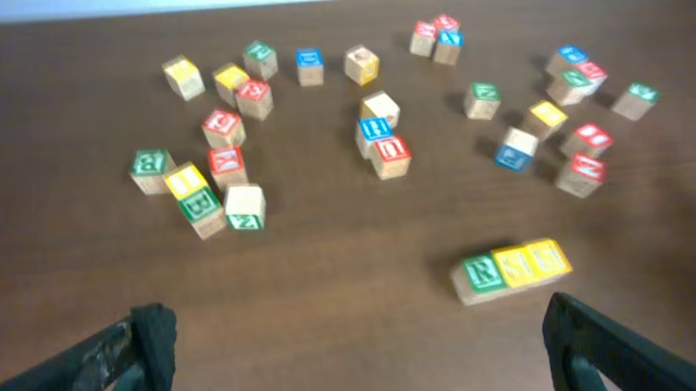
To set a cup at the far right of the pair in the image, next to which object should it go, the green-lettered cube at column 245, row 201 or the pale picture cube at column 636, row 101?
The pale picture cube.

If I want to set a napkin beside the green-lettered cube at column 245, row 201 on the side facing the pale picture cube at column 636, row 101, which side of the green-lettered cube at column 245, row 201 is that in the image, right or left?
Right.

